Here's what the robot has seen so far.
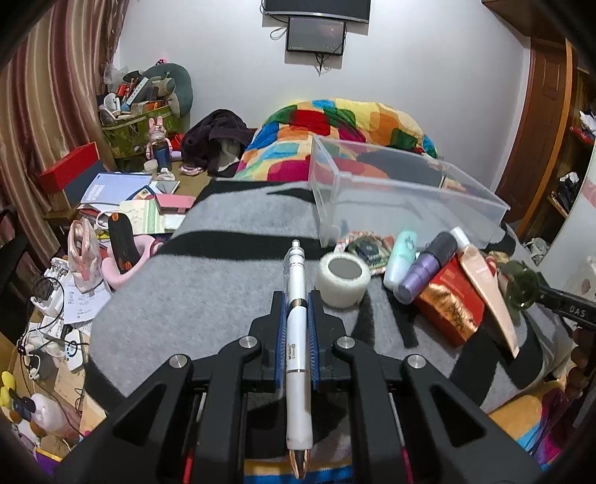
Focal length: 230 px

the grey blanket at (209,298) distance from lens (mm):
156
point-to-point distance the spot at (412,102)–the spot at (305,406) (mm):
2027
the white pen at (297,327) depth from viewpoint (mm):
94
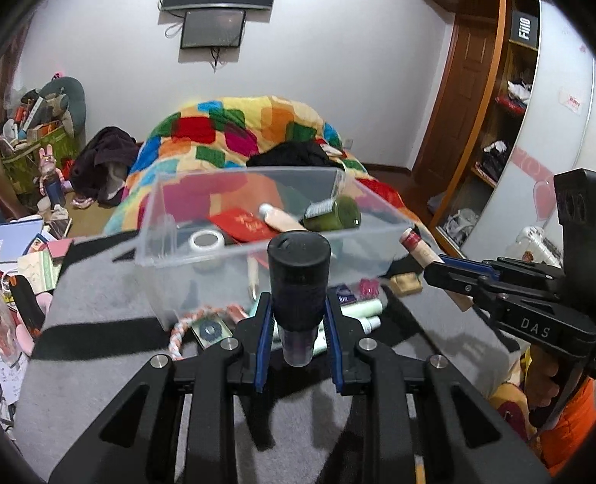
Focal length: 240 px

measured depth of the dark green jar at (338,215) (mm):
231
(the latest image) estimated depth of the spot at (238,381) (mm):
64
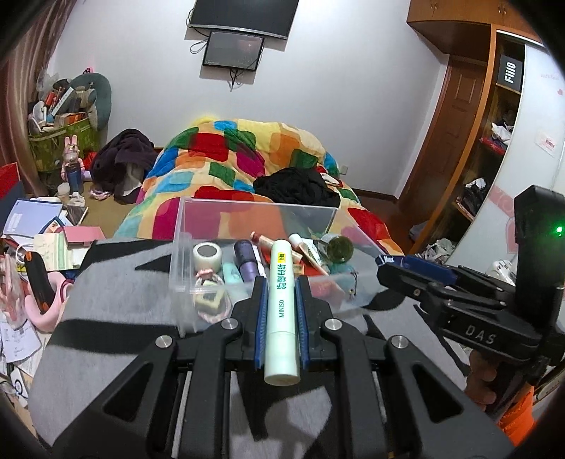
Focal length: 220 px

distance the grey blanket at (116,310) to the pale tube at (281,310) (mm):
198
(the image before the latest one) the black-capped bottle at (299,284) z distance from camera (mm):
89
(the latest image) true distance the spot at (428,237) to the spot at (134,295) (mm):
1686
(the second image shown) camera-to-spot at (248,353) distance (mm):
76
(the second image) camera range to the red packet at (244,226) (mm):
270
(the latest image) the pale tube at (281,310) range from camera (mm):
99
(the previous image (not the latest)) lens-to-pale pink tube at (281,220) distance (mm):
285
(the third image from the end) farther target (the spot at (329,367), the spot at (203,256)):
spot at (203,256)
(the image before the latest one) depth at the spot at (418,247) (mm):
170
